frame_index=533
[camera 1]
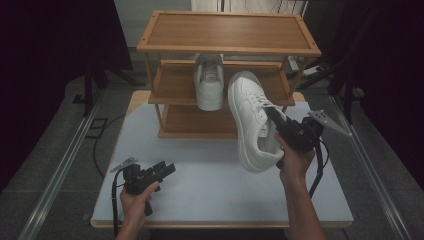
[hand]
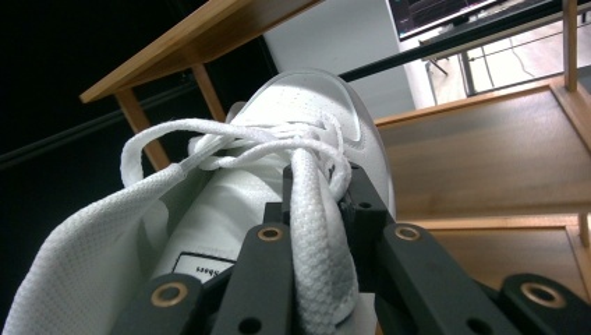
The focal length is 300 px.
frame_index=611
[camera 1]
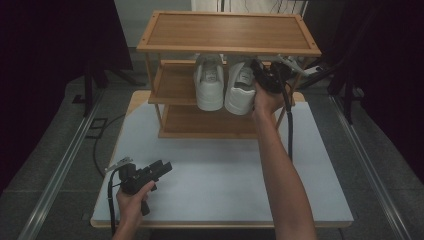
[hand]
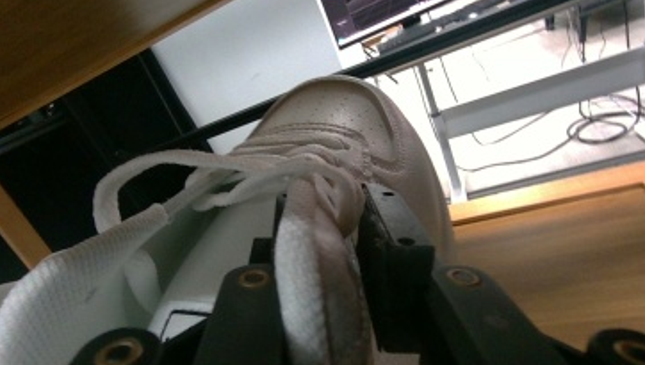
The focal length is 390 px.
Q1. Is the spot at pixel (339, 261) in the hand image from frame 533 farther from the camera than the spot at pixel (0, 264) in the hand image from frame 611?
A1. no

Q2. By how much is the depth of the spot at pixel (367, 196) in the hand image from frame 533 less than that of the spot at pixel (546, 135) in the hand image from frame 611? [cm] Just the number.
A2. 185.6

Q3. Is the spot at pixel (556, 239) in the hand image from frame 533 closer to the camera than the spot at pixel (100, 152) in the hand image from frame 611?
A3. yes

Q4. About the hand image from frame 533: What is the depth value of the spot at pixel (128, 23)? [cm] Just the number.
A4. 129.0

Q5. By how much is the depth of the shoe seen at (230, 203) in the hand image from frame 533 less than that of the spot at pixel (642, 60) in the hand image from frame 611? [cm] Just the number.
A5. 136.2

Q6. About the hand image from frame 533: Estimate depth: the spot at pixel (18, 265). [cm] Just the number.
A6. 100.1

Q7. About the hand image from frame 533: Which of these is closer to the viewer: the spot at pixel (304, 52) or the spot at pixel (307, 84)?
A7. spot at pixel (307, 84)

